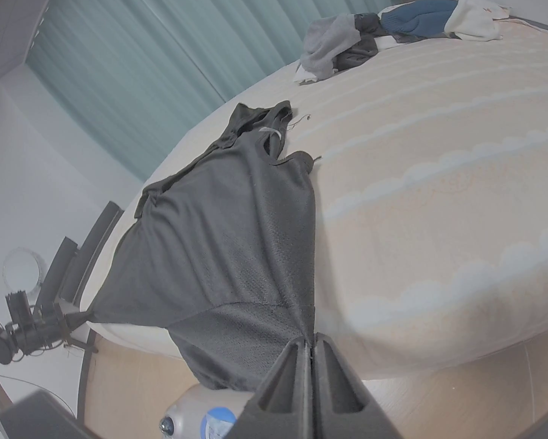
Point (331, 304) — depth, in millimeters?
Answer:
about 100 millimeters
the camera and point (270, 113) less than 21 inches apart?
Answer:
yes
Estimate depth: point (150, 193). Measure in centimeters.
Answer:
about 50.9 centimeters
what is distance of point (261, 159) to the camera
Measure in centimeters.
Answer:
about 21.7 centimeters
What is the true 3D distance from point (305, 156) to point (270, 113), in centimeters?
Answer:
about 18.1 centimeters
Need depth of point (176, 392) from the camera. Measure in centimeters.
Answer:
about 58.8 centimeters
